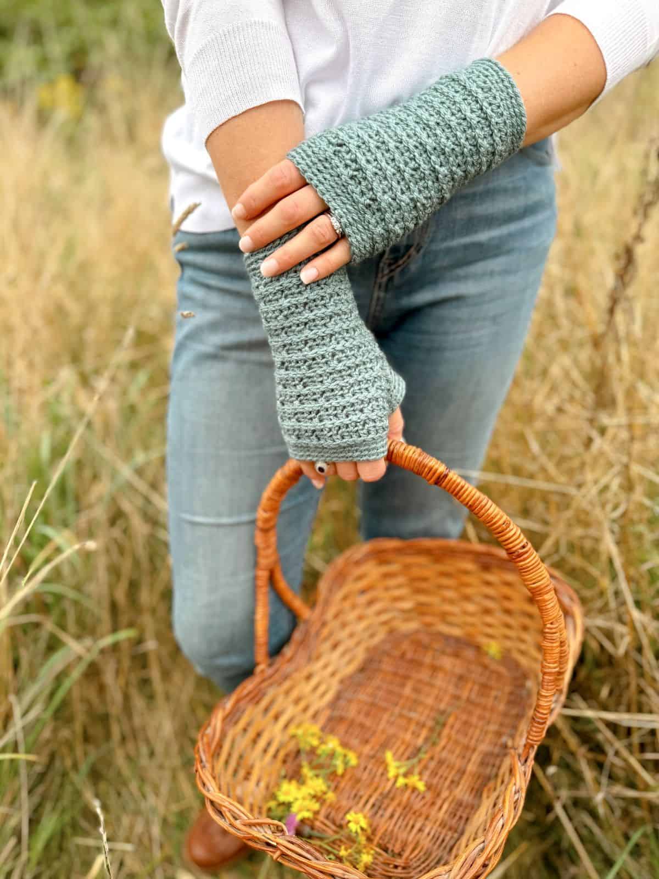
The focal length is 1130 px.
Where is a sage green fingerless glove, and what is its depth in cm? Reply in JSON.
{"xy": [414, 155], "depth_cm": 84.2}
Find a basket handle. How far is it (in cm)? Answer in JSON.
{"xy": [481, 512], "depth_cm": 92.9}
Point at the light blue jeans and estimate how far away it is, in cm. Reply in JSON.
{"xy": [417, 330], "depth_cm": 102.8}
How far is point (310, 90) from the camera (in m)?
0.901
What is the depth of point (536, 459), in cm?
144.1
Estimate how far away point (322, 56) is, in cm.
88.0
